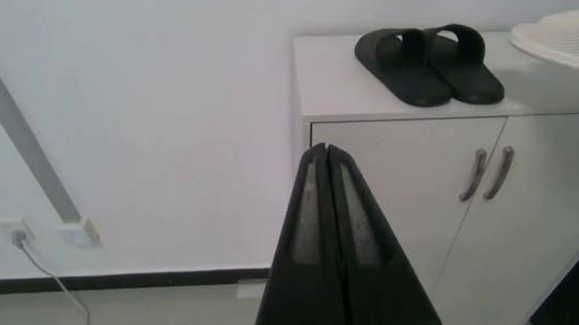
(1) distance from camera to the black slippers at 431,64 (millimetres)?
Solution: Around 422 mm.
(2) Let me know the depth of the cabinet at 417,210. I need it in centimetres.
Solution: Around 44.5 cm.
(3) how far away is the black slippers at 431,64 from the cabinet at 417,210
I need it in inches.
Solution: Around 7.1 in.
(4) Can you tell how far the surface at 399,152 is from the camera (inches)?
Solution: Around 15.1 in.
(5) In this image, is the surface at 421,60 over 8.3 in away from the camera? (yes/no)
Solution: Yes.
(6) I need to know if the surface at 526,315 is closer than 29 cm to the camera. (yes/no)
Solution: No.
